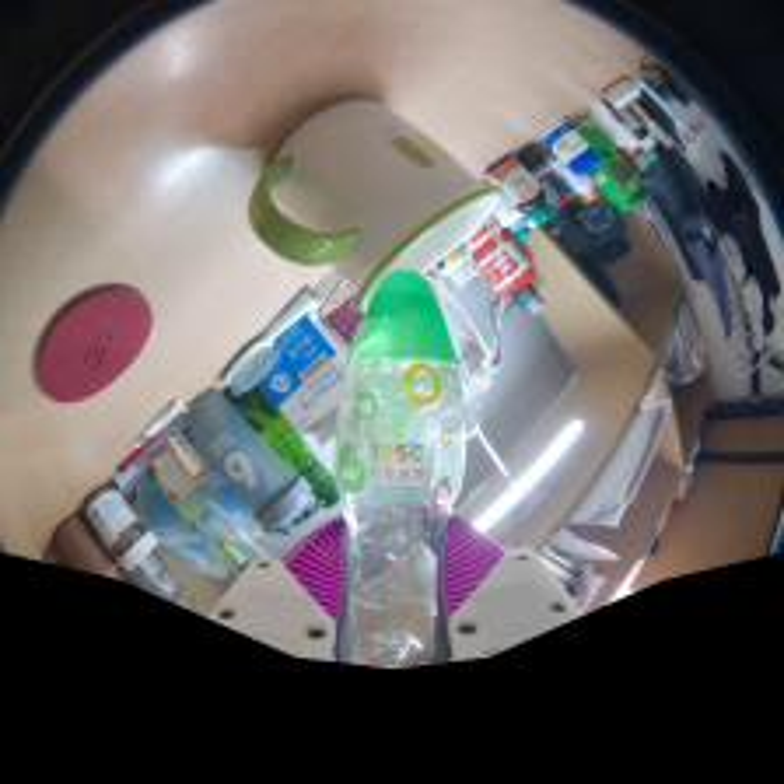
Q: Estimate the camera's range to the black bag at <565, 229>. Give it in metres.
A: The z-distance from the camera to the black bag at <565, 229> is 0.554 metres.
